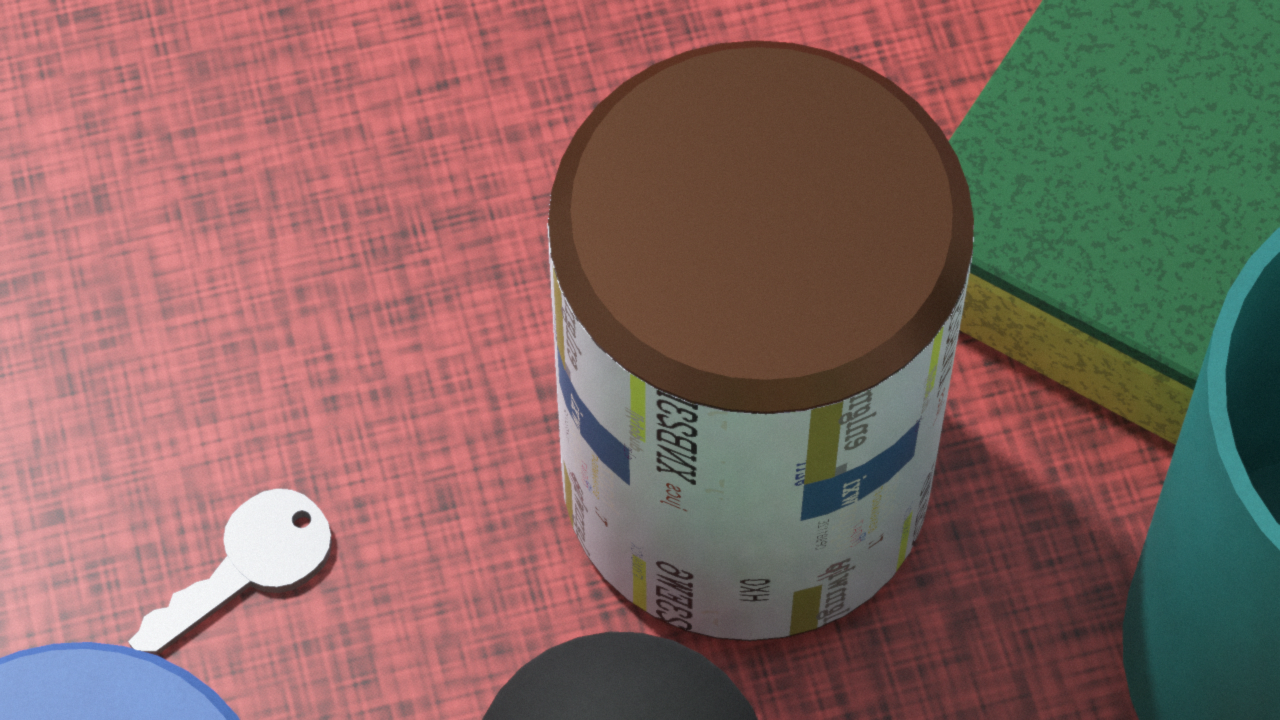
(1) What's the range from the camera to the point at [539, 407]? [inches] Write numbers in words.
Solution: Twenty-seven inches
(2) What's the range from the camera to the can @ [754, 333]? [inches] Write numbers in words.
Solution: Twenty-two inches
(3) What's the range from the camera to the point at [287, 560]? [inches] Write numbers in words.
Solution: Twenty-six inches
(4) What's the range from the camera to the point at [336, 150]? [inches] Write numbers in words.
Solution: Twenty-eight inches
